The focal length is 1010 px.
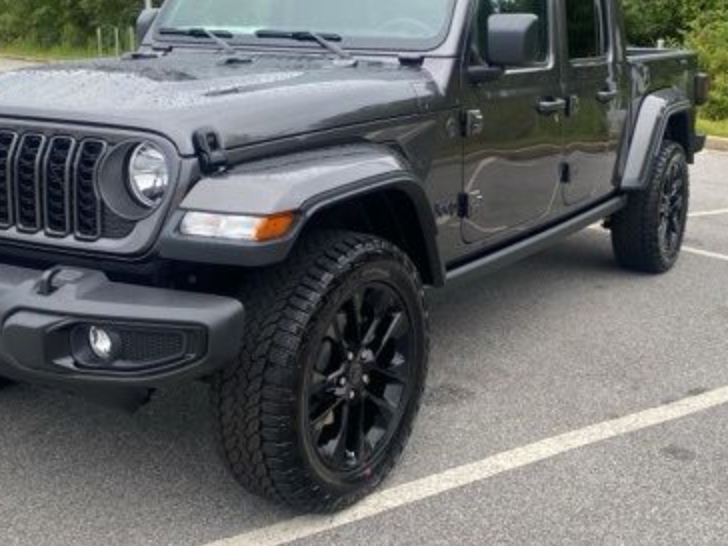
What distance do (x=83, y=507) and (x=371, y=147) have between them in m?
1.44

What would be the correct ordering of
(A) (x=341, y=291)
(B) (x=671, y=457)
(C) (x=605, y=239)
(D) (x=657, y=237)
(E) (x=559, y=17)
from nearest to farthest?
(A) (x=341, y=291) < (B) (x=671, y=457) < (E) (x=559, y=17) < (D) (x=657, y=237) < (C) (x=605, y=239)

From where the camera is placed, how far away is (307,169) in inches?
118

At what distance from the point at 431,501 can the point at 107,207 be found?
1361 millimetres

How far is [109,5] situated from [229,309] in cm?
4044

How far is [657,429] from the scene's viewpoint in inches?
150

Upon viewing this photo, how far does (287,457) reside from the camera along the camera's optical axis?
2.93m

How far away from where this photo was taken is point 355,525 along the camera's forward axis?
3.14 metres

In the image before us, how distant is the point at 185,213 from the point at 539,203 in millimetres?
2224

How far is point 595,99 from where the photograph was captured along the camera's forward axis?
5.01 meters

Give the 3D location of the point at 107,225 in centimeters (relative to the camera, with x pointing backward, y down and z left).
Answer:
(-287, -14, 72)

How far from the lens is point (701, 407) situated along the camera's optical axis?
401 centimetres

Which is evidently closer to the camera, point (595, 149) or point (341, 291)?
point (341, 291)

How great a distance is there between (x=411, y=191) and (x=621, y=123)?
252 centimetres

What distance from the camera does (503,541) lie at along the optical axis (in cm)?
301

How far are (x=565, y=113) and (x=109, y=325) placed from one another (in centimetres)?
271

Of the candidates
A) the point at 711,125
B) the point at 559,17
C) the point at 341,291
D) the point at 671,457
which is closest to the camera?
the point at 341,291

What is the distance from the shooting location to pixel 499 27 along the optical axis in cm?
365

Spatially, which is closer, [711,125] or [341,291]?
[341,291]

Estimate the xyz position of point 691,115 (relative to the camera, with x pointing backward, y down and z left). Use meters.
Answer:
(-6.38, -1.02, -2.12)

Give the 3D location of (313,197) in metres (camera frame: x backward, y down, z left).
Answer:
(-2.88, -0.22, 0.14)

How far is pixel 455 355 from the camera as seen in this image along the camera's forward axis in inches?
182
